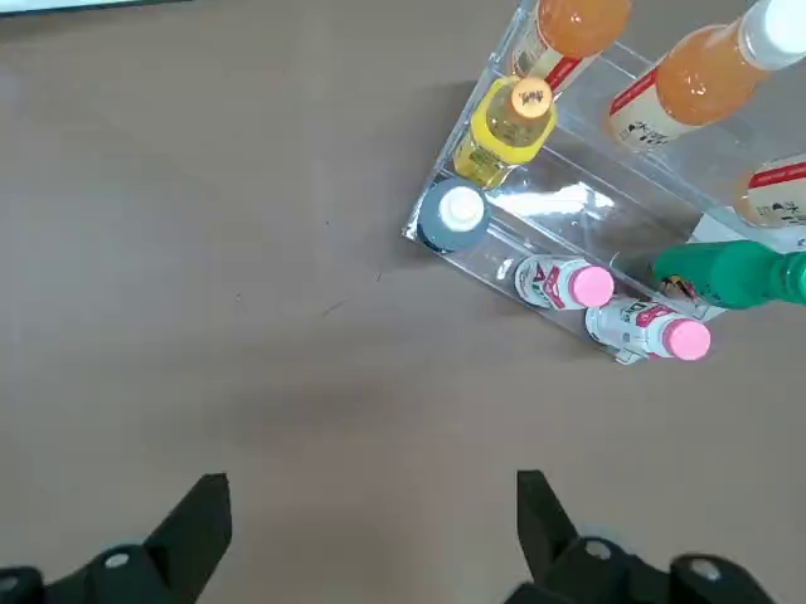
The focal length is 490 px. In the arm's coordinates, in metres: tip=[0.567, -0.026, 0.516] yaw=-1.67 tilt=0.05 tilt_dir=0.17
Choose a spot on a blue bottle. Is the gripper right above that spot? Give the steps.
Blue bottle: at (456, 214)
Going straight down, the gripper lands at: (404, 318)
Offset right in the picture ≈ 0.050 m
Offset up in the picture ≈ 0.114 m
Picture right, in the arm's axes = (cos(yaw), sin(yaw)) = (cos(-1.67), sin(-1.67)) = (-0.099, -0.995)
Picture up, in the arm's axes = (-sin(yaw), cos(yaw)) = (0.995, -0.099)
Move = offset right · picture right + offset up · picture up = 0.050 · (-0.099, -0.995) + 0.114 · (0.995, -0.099) = (0.108, -0.061) m
Target = tip + move = (0.567, -0.026) + (0.108, -0.061) = (0.675, -0.087) m
Length of the move = √(0.108² + (-0.061)²) = 0.124 m
Lined up (within 0.02 m)? 0.124 ≥ 0.02, so no
